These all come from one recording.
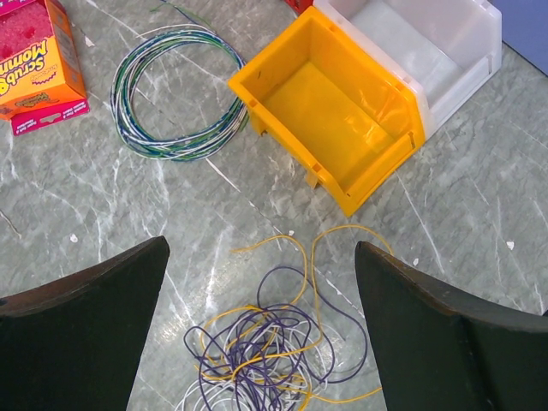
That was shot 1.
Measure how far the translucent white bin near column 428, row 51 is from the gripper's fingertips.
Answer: 37.9 centimetres
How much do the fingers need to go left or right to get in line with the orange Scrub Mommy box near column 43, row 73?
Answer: left 26.2 centimetres
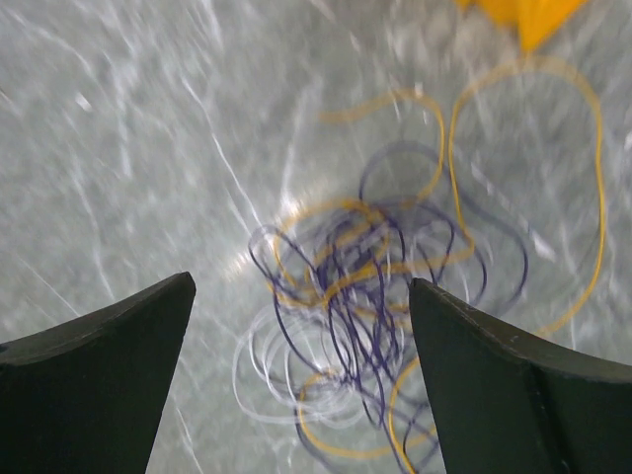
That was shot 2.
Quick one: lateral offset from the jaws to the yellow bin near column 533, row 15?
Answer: right 12.5 centimetres
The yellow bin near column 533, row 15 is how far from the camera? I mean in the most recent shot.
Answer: 21.2 centimetres
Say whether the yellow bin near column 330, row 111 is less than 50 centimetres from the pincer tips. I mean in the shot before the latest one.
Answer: yes
